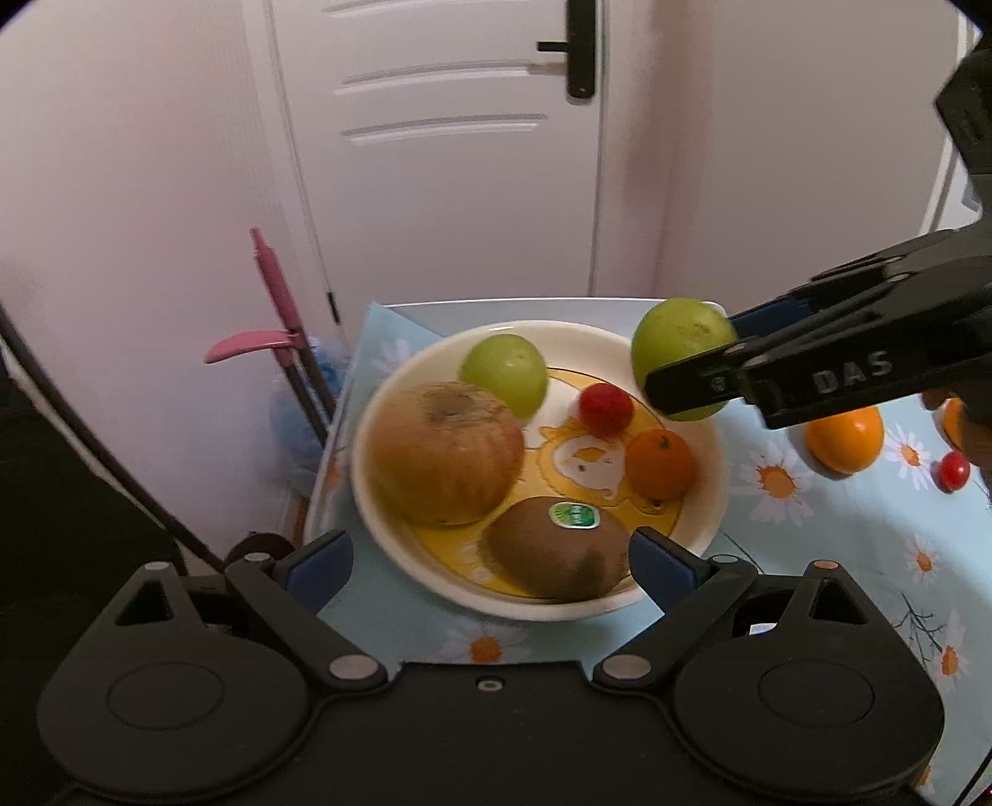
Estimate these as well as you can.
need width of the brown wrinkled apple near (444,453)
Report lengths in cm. roughly 7.1 centimetres
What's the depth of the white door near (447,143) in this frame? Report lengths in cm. Approximately 95.2 centimetres.
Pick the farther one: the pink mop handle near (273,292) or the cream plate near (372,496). the pink mop handle
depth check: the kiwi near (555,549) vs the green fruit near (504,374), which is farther Probably the green fruit.
